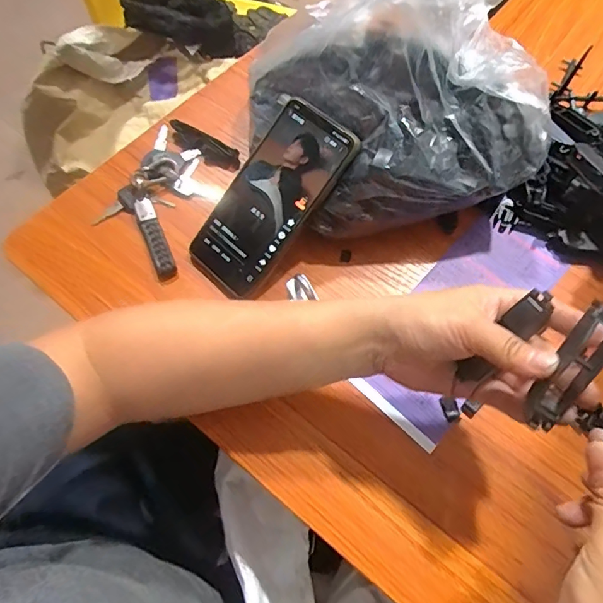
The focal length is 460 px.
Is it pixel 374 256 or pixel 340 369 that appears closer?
pixel 340 369

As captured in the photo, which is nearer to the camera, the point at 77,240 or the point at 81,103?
the point at 77,240

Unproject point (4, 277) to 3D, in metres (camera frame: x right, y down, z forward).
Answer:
(-0.977, -0.088, 1.596)

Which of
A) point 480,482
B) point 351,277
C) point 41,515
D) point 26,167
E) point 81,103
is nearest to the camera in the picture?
point 480,482

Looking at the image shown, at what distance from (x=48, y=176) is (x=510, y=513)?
0.843 meters

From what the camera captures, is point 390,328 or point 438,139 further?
point 438,139

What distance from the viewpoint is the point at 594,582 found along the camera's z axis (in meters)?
0.199

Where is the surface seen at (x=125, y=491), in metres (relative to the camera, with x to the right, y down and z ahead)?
(-0.172, 0.187, 0.486)

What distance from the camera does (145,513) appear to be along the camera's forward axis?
485 mm

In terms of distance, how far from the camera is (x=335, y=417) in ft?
1.203

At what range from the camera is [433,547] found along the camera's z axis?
328mm

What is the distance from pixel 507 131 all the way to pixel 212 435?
13.79 inches

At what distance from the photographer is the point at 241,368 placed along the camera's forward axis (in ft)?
0.979

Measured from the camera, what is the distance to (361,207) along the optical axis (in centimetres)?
37.7

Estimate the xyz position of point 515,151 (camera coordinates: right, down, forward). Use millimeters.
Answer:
(183, -128, 365)

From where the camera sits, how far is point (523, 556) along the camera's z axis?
31.7cm

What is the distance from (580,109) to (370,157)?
306 mm

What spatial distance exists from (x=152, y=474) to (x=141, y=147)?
1.108 feet

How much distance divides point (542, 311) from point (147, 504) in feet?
1.379

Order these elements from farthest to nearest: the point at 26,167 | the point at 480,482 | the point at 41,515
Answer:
the point at 26,167
the point at 41,515
the point at 480,482

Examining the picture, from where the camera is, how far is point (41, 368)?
27.9 cm

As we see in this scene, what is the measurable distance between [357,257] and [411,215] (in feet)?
0.211

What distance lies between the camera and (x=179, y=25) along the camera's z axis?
0.804 m
